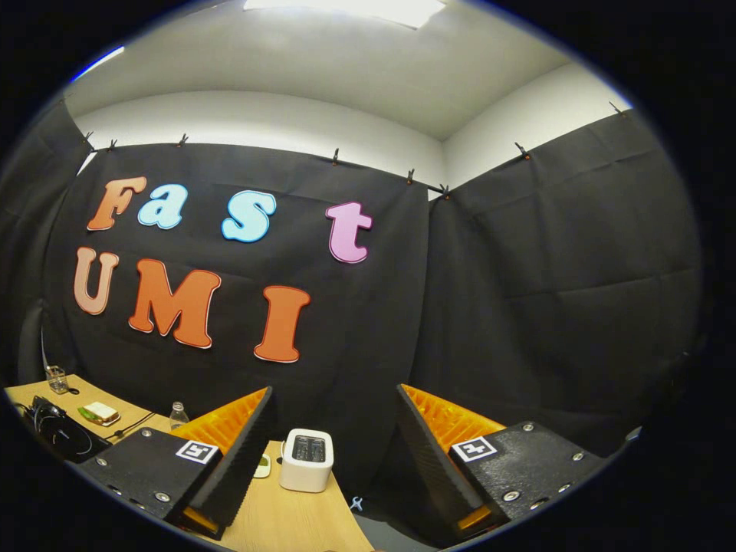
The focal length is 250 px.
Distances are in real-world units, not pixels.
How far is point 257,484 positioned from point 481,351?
778 millimetres

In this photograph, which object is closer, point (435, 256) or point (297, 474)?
point (297, 474)

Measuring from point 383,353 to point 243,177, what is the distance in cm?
88.2

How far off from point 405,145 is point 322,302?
155.4 cm

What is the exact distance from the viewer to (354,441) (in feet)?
2.45

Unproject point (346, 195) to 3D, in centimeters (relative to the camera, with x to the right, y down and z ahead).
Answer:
(-7.2, -34.8, 91.1)

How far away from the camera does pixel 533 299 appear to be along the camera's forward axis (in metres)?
0.59

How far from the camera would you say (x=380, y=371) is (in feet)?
2.71

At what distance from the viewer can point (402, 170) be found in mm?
1601

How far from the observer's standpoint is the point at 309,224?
0.84 metres

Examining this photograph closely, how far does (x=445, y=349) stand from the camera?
840 millimetres

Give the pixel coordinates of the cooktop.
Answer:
(60, 435)

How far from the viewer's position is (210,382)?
2.077 ft

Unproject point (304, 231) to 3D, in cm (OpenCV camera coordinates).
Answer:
(-20.8, -17.6, 82.6)

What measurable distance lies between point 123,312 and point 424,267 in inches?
44.30

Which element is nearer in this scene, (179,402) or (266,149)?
(179,402)

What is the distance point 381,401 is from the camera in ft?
2.65

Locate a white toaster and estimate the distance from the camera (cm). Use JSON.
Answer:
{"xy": [306, 458], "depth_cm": 41.4}
